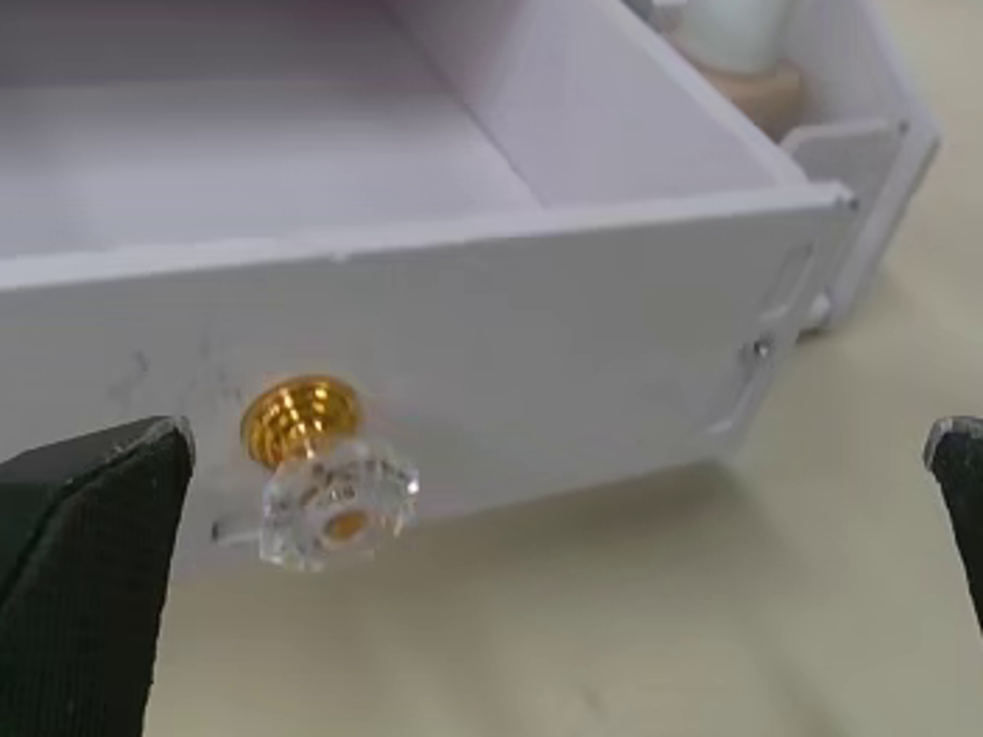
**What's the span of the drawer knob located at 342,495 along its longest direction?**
2 cm.

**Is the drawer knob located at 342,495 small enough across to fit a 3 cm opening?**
Yes.

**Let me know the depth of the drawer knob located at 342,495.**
12 cm.

